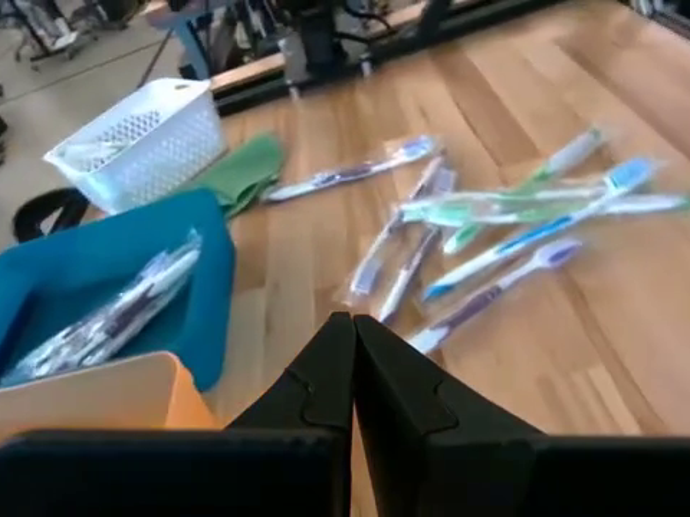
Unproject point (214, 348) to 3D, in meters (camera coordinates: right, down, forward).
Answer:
(-0.099, 0.068, 0.346)

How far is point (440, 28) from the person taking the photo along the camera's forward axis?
0.643 metres

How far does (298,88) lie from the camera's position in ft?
2.210

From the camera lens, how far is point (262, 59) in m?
0.818

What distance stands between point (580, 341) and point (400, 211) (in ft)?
0.571

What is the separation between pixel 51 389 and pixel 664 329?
1.309 ft

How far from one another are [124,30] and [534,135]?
602.8cm

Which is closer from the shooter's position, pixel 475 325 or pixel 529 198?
pixel 475 325

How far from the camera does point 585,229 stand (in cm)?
35.8

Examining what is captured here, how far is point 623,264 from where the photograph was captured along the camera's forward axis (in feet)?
1.075

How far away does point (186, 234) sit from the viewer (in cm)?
44.8

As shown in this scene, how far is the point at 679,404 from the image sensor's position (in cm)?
25.8

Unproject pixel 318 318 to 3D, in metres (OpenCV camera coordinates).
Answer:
(-0.022, 0.047, 0.368)

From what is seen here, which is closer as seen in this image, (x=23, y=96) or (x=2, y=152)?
(x=2, y=152)

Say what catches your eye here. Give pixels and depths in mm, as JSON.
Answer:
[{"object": "blue tray", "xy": [206, 300], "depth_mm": 343}]

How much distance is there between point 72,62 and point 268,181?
18.604 feet

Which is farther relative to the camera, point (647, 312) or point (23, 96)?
point (23, 96)

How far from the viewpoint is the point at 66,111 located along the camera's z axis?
410.6 cm
